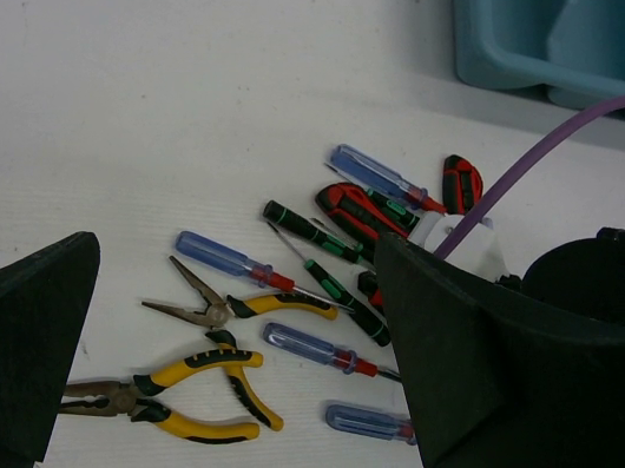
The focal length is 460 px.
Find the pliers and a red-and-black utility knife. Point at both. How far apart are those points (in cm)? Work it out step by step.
Pliers: at (125, 397), depth ≈ 32.7 cm
Red-and-black utility knife: at (460, 184), depth ≈ 44.7 cm
Offset across the image ≈ 33.1 cm
Depth offset = 44.7 - 32.7 = 12.0 cm
Straight-line distance = sqrt(offset across the image^2 + depth offset^2) = sqrt(33.1^2 + 12.0^2) = 35.2 cm
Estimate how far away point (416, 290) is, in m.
0.113
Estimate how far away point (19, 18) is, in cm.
37.2
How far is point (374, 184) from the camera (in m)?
0.427
